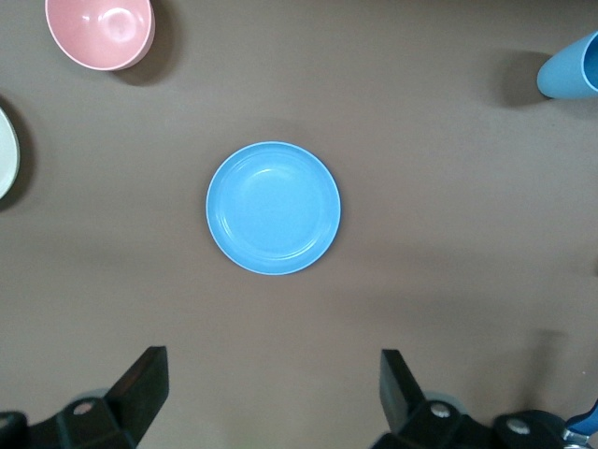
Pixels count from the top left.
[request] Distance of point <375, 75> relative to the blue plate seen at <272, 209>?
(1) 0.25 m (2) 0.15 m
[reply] 1
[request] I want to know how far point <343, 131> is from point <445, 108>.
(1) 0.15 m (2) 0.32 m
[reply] 1
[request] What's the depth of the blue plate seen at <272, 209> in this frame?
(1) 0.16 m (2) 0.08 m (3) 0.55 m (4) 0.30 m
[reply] 3
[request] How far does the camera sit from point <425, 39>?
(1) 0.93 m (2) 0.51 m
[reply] 2
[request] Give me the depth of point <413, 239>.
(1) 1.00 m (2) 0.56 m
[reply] 2
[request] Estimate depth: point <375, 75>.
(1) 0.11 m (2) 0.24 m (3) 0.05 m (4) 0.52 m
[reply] 4
